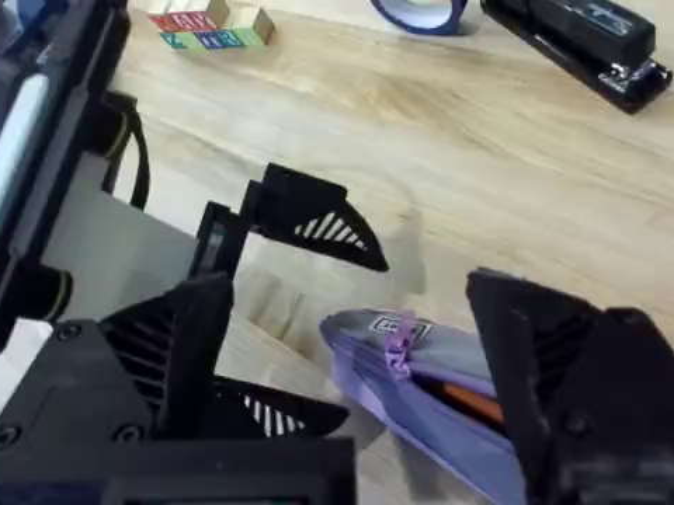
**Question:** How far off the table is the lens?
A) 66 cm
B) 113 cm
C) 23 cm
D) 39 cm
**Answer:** D

